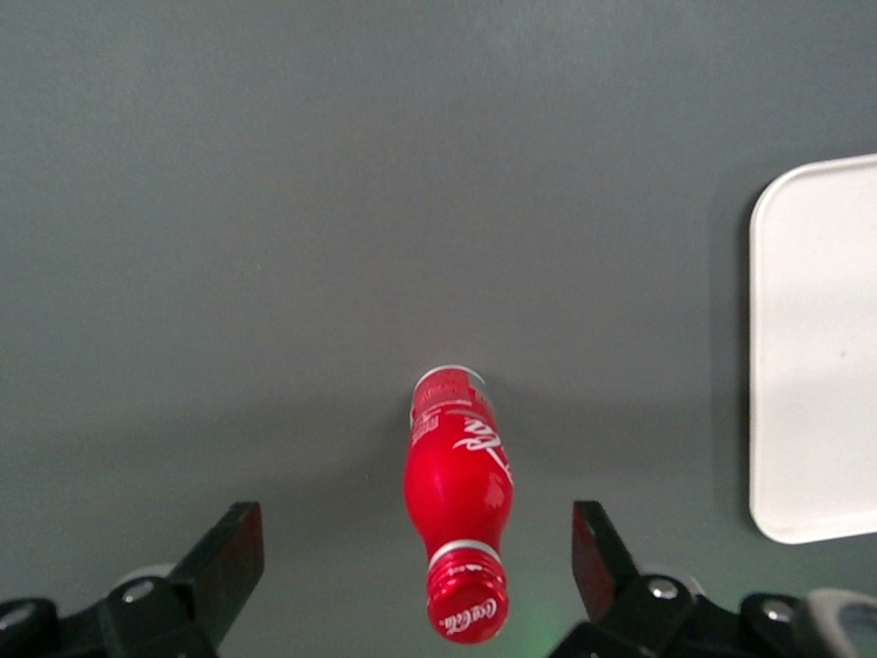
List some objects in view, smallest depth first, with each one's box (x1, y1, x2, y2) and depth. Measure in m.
1. red coca-cola bottle: [404, 366, 512, 644], 0.223 m
2. white plastic tray: [750, 155, 877, 543], 0.376 m

